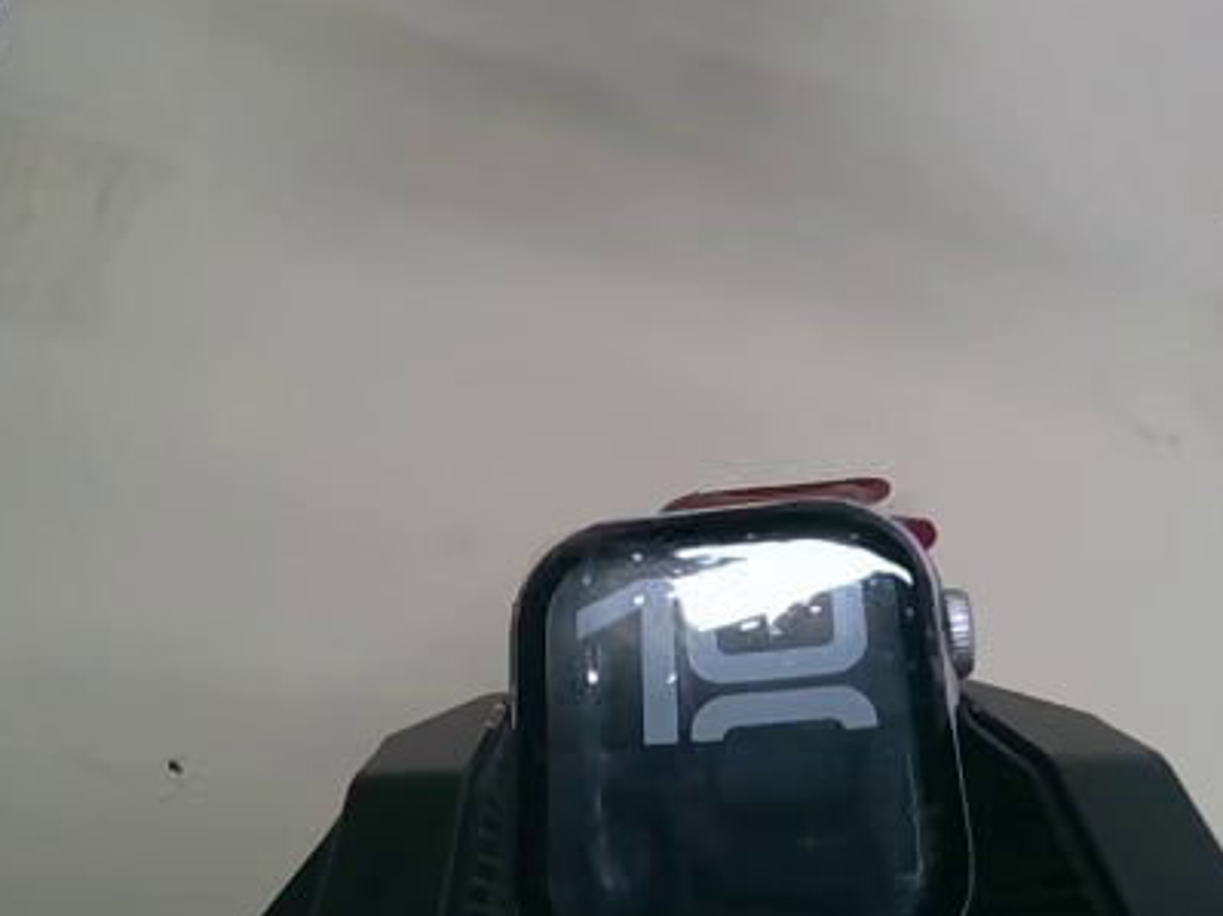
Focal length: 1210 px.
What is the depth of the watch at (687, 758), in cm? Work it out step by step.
Real size ≈ 3.2 cm
Edge pixels: (518, 765), (956, 749)
Apparent size = sqrt((956 - 518)^2 + (765 - 749)^2) = 438 px
Depth = focal length * real size / apparent size = 1210 * 3.2 / 438 = 8.8 cm
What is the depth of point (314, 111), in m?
0.215
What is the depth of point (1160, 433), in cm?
24.6
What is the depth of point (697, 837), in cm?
8.6
